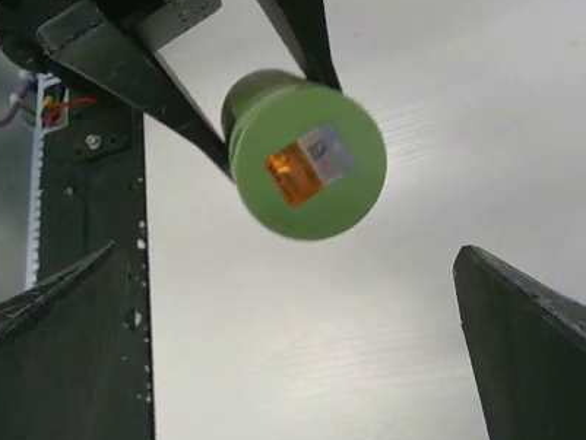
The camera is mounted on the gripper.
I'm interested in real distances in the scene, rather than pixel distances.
The Euclidean distance from pixel (111, 274) to pixel (272, 63) measures forty-two centimetres.
Along the camera's viewing axis, pixel (238, 334) is forty-six centimetres out.
The camera sees pixel (550, 220) at a depth of forty centimetres.
The distance of pixel (439, 388) from pixel (238, 334) is about sixteen centimetres.
From the lens, pixel (538, 326) is about ten centimetres away.
Straight-line distance, pixel (550, 220) to pixel (202, 275): twenty-seven centimetres.
From where the picture was taken, pixel (202, 275) is about forty-eight centimetres away.
